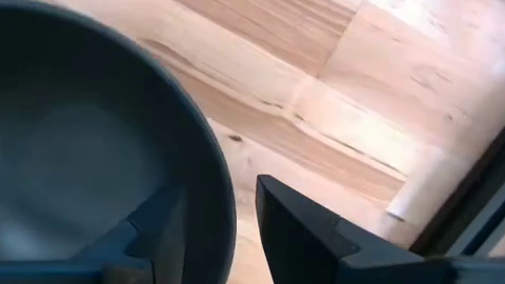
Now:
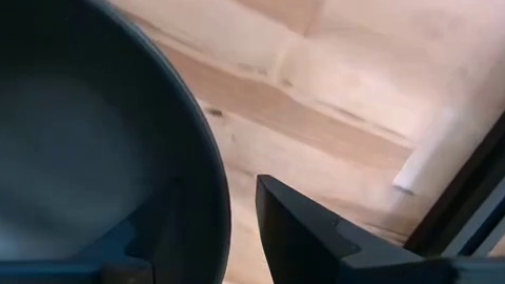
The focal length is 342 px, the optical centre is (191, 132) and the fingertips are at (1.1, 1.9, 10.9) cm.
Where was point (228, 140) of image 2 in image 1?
[244, 163]
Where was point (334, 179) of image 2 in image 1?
[334, 203]
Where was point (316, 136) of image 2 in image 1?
[321, 164]
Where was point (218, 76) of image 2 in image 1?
[240, 107]
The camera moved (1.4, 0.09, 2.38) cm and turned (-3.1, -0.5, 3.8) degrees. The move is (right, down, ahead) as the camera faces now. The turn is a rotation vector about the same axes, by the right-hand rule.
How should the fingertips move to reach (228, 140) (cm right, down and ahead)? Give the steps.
In image 1: (244, 163)
Lens distortion: small
With the camera's turn undone = (244, 163) rotated by (3.1, 0.5, -3.8) degrees = (248, 141)
Disparity in x = 248 - 228 = 20 px
Pixels from centre = 248 - 191 = 57 px
Depth = (focal length × move right - pixels from centre × move ahead) / disparity = (342 × 1.4 - 57 × 2.38) / 20 = (478.8 - 135.66) / 20 = 343.14 / 20 = 17.2 cm
Right of the camera = (x - centre x) × depth / focal length = (228 - 191) × 17.2 / 342 = 1.9 cm
Down from the camera = (y - centre y) × depth / focal length = (140 - 132) × 17.2 / 342 = 0.4 cm
From the fingertips = (right, down, depth) - fingertips = (1.9, 0.4, 17.2) - (1.1, 1.9, 10.9) = (0.8, -1.5, 6.3) cm
Between the fingers? no
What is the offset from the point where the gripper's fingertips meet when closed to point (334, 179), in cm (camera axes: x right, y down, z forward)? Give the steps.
In image 1: (334, 203)
Lens distortion: small
With the camera's turn undone = (334, 203) rotated by (3.1, 0.5, -3.8) degrees = (340, 174)
Disparity in x = 340 - 334 = 6 px, too small to triangulate
Depth ≈ 17.0 cm
Right of the camera = (x - centre x) × depth / focal length = (334 - 191) × 17.0 / 342 = 7.1 cm
Down from the camera = (y - centre y) × depth / focal length = (179 - 132) × 17.0 / 342 = 2.3 cm
From the fingertips = (right, down, depth) - fingertips = (7.1, 2.3, 17.0) - (1.1, 1.9, 10.9) = (6.0, 0.4, 6.1) cm
Between the fingers? no
